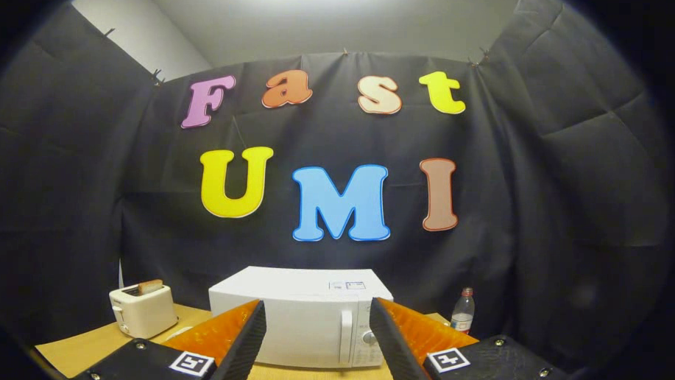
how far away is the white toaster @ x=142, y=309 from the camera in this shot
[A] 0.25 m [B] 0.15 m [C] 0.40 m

C

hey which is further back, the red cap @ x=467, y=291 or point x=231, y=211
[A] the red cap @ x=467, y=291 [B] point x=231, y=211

B

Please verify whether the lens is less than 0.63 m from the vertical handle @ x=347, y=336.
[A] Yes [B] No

A

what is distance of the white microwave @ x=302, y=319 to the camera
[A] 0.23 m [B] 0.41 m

B

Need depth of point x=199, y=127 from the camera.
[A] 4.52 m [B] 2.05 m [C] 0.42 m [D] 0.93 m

D

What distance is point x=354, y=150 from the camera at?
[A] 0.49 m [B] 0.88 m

B

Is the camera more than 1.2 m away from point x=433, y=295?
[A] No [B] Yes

A

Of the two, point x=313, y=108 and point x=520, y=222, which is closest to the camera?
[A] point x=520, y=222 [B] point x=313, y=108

A

